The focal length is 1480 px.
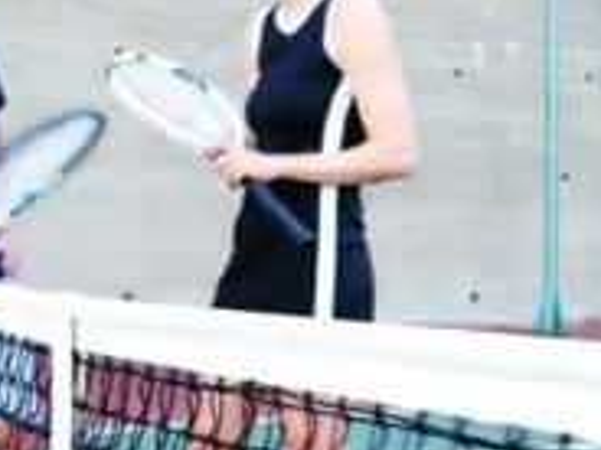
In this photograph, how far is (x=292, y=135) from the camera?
87.2 inches

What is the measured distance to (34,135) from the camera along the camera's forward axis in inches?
96.7

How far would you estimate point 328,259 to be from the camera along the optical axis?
218 cm

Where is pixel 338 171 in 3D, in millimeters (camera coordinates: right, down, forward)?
(52, -76, 2103)

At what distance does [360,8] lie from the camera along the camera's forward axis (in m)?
2.12

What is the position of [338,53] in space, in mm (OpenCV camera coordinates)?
(52, -244, 2132)

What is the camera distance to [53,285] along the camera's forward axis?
8.08 meters

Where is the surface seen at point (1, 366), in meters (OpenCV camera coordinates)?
(-0.37, 0.18, 1.83)

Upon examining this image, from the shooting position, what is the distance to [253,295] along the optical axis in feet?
7.35

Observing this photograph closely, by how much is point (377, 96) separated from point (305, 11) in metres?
0.19

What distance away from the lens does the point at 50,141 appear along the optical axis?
98.1 inches

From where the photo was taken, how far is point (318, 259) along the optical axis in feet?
7.16

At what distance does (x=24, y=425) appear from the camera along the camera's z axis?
167cm
